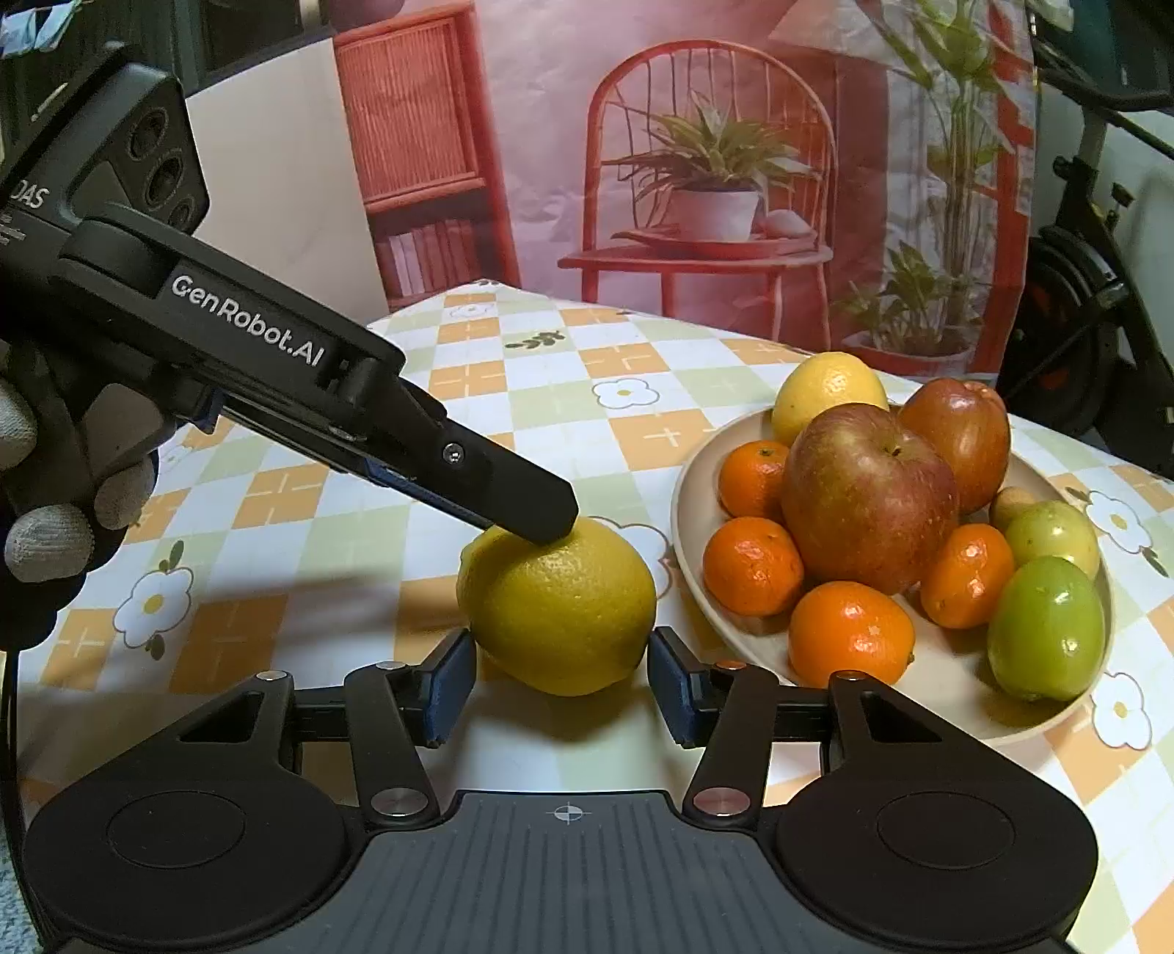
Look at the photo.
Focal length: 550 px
Any idea how wide the lemon at pixel 564,614 is? [cm] Return JSON.
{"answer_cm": 4.8}
